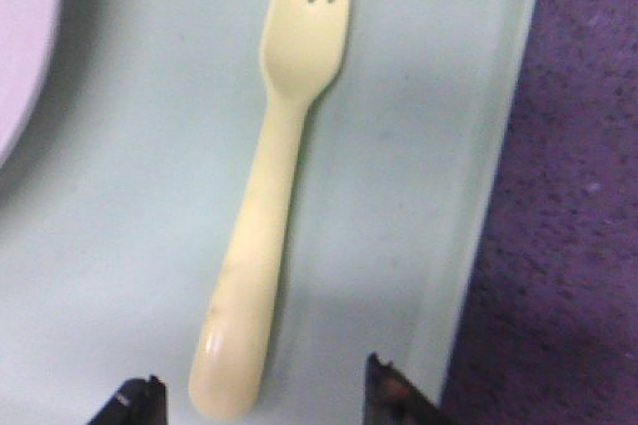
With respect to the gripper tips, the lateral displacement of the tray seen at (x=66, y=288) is 2.5 in to the left.
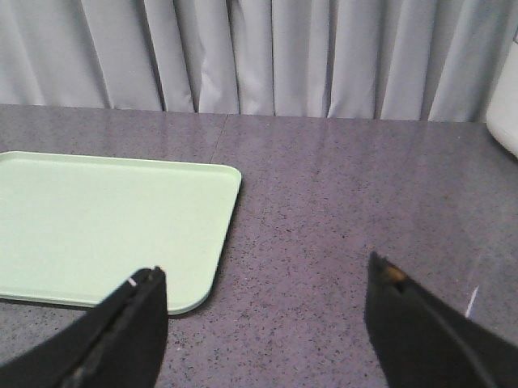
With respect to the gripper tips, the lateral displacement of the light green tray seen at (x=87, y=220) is 8.2 in to the left.
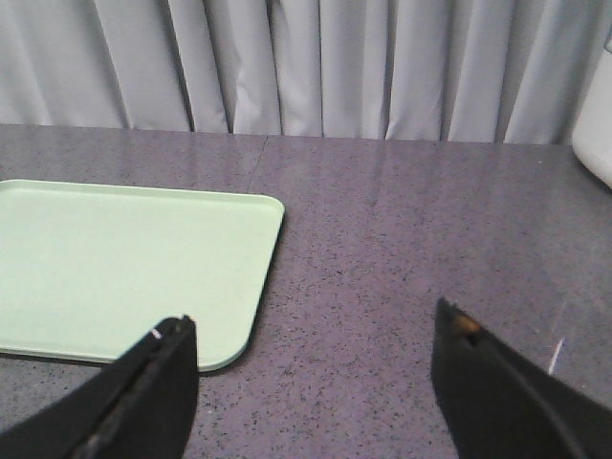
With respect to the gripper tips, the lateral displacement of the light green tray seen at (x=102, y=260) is 8.2 in to the left.
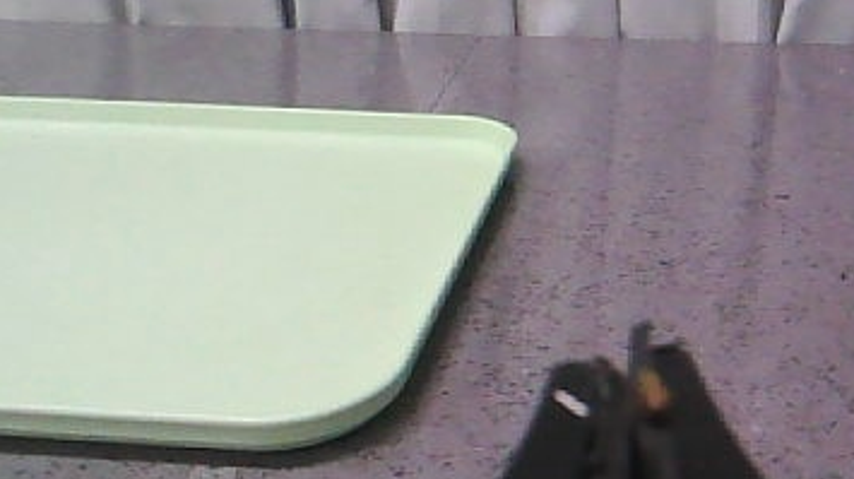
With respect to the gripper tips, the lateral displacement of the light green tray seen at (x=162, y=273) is 6.2 in to the left.
